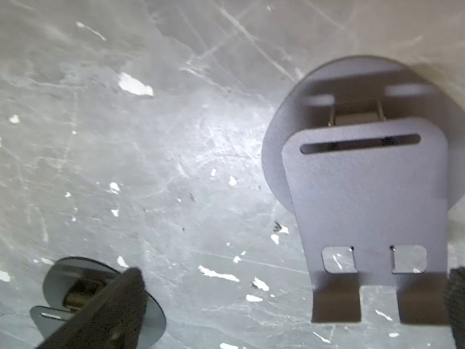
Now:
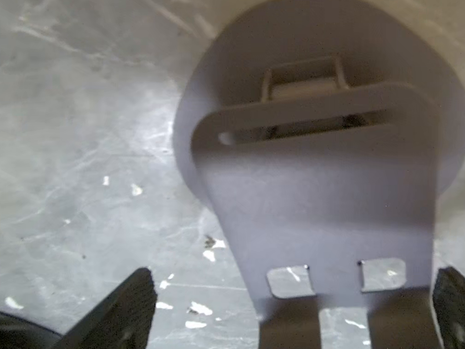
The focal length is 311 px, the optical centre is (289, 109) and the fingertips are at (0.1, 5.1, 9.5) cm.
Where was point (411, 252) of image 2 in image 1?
[431, 241]
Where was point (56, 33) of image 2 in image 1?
[206, 73]
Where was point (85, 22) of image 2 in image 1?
[225, 68]
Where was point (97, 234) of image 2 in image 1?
[197, 212]
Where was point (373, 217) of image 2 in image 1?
[402, 212]
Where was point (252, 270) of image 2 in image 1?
[311, 246]
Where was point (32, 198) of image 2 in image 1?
[160, 180]
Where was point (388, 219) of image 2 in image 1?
[413, 214]
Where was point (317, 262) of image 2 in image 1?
[360, 244]
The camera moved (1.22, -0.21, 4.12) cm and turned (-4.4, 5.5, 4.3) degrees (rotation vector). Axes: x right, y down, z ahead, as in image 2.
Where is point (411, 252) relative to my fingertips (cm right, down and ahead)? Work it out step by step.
Match in image 1: (431, 241)
Lens distortion: small
Corrected for the turn = (431, 241) rotated by (4.4, -5.5, -4.3) degrees = (401, 200)
Parallax in y = 200 - 252 = -52 px
Pixels from centre = 200 - 109 = 91 px
Depth = (focal length * move down - pixels from centre * move ahead) / parallax = (311 * (-0.21) - 91 * 4.12) / (-52) = (-65.31 - 374.92) / (-52) = -440.23 / (-52) = 8.5 cm
Right of the camera ~ 3.3 cm
Down from the camera ~ 3.6 cm
Offset = (right, down, depth) - fingertips = (3.3, 3.6, 8.5) - (0.1, 5.1, 9.5) = (3.2, -1.5, -1.0) cm
Would closing now pinch that exact spot? maybe
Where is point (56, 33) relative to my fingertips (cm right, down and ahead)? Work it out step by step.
Match in image 1: (206, 73)
Lens distortion: small
Corrected for the turn = (206, 73) rotated by (4.4, -5.5, -4.3) degrees = (168, 55)
Parallax in x = 168 - 56 = 112 px
Pixels from centre = 168 - 289 = -121 px
Depth = (focal length * move right - pixels from centre * move ahead) / parallax = (311 * 1.22 - (-121) * 4.12) / 112 = (379.42 - (-498.52)) / 112 = 877.94 / 112 = 7.8 cm
Right of the camera = (x - centre x) * depth / focal length = (56 - 289) * 7.8 / 311 = -5.8 cm
Down from the camera = (y - centre y) * depth / focal length = (33 - 109) * 7.8 / 311 = -1.9 cm
Offset = (right, down, depth) - fingertips = (-5.8, -1.9, 7.8) - (0.1, 5.1, 9.5) = (-5.9, -7.0, -1.7) cm
Would closing now pinch that exact spot? no
